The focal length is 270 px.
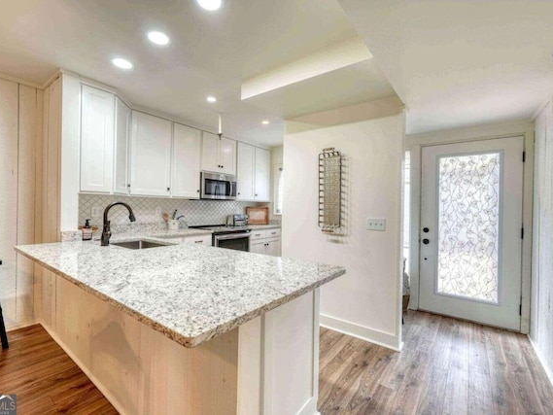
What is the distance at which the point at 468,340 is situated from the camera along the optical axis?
8.41 ft

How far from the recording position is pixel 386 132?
2394mm

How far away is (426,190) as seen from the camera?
128 inches

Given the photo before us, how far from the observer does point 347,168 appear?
2607 mm

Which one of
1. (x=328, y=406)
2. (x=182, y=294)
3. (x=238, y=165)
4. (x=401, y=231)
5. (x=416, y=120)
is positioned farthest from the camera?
(x=238, y=165)

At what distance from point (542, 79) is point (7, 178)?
4.40m

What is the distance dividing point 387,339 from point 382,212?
1.12 m

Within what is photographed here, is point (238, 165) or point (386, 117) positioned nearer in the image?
point (386, 117)

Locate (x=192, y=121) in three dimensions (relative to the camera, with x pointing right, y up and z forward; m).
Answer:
(-1.16, 1.20, 3.61)

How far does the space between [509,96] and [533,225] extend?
1328 millimetres

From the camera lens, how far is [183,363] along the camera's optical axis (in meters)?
1.08

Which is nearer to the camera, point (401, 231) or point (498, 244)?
point (401, 231)

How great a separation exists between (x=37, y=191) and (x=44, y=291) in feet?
3.21

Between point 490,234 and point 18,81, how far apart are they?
4968mm

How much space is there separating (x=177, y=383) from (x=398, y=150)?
89.8 inches

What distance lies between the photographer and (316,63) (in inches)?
76.8

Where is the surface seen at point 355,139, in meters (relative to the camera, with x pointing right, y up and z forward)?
(0.74, 0.65, 2.56)

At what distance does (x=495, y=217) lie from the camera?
2921mm

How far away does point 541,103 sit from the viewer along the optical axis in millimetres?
2322

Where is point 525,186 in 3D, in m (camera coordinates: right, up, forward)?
(2.49, 0.22, 2.77)

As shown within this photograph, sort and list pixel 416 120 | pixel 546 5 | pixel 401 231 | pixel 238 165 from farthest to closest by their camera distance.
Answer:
pixel 238 165 > pixel 416 120 > pixel 401 231 > pixel 546 5

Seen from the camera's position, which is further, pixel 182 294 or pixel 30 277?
pixel 30 277

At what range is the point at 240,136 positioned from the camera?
172 inches
